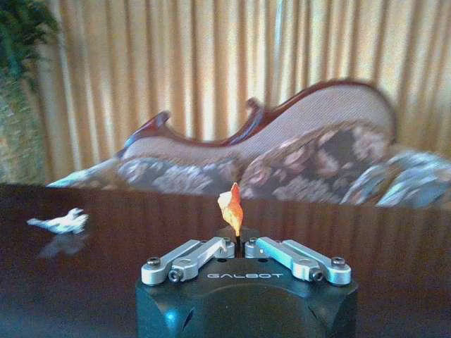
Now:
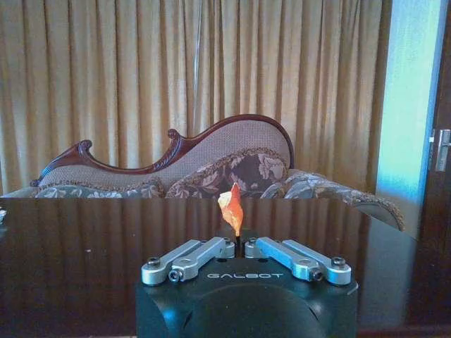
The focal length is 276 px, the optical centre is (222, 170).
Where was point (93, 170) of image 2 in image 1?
[171, 143]
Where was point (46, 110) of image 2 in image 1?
[127, 81]
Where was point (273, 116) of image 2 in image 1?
[372, 79]
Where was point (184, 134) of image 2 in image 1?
[265, 104]
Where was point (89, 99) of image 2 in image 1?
[167, 68]
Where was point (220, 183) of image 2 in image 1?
[306, 161]
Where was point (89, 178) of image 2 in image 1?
[168, 151]
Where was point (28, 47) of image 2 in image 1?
[110, 18]
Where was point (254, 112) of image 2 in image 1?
[348, 74]
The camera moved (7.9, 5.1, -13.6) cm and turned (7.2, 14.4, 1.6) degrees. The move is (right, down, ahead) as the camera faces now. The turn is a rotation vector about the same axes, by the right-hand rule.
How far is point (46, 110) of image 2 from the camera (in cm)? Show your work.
Match in image 1: (127, 81)
Lens distortion: small
Corrected for the turn = (127, 81) rotated by (-7.2, -14.4, -1.6) degrees = (43, 113)
Parallax in x = 43 - 46 = -3 px, too small to triangulate
Estimated depth ≈ 217.8 cm
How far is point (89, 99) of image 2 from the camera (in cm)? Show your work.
Match in image 1: (167, 68)
Lens distortion: small
Corrected for the turn = (167, 68) rotated by (-7.2, -14.4, -1.6) degrees = (91, 102)
Parallax in y = 102 - 99 = 3 px, too small to triangulate
Estimated depth ≈ 218.9 cm
